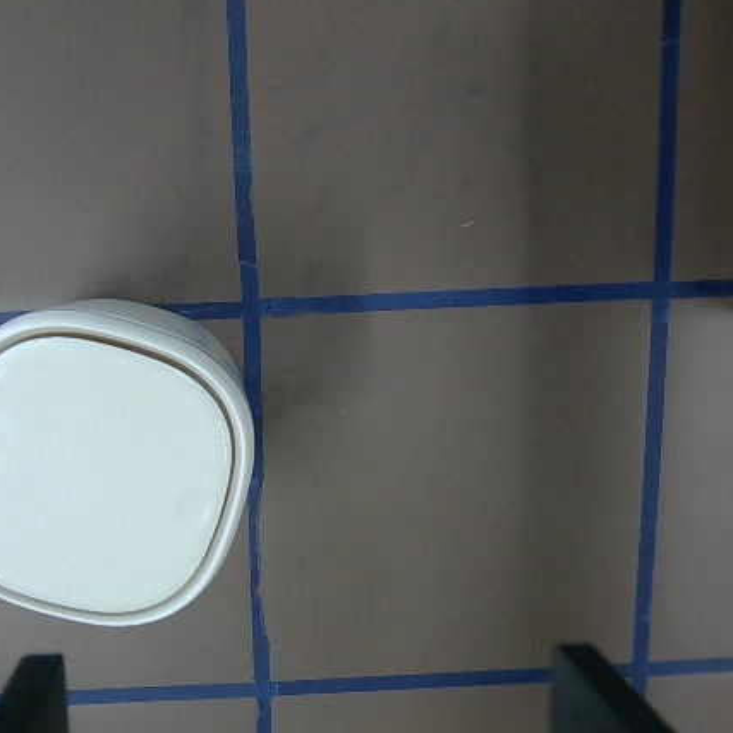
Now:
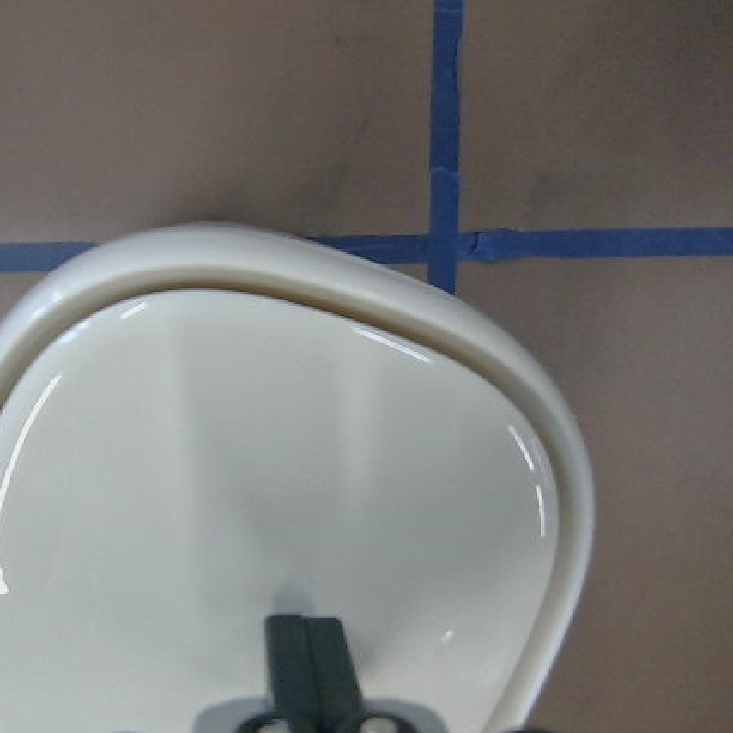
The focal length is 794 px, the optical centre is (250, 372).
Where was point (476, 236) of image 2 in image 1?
[270, 301]
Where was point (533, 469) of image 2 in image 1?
[212, 418]
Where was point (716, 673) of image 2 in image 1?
[458, 582]
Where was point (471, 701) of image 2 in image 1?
[198, 534]
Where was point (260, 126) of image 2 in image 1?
[135, 240]
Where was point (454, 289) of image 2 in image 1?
[259, 333]
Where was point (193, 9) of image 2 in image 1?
[92, 175]
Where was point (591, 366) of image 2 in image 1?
[350, 379]
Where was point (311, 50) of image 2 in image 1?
[163, 196]
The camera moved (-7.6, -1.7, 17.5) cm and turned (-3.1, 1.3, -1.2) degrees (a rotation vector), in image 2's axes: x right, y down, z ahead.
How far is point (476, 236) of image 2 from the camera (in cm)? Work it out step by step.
In image 1: (270, 301)
Lens distortion: small
Corrected for the turn = (270, 301) rotated by (3.1, -1.3, 1.2) degrees = (254, 258)
Parallax in x = 254 - 476 = -222 px
Pixels from centre = 254 - 250 = 4 px
Depth = (focal length × move right - pixels from centre × move ahead) / parallax = (794 × (-7.6) - 4 × 17.5) / (-222) = (-6034.4 - 70) / (-222) = -6104.4 / (-222) = 27.5 cm
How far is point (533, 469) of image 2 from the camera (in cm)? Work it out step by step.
In image 1: (212, 418)
Lens distortion: small
Corrected for the turn = (212, 418) rotated by (3.1, -1.3, 1.2) degrees = (193, 374)
Parallax in x = 193 - 533 = -340 px
Pixels from centre = 193 - 250 = -57 px
Depth = (focal length × move right - pixels from centre × move ahead) / parallax = (794 × (-7.6) - (-57) × 17.5) / (-340) = (-6034.4 - (-997.5)) / (-340) = -5036.9 / (-340) = 14.8 cm
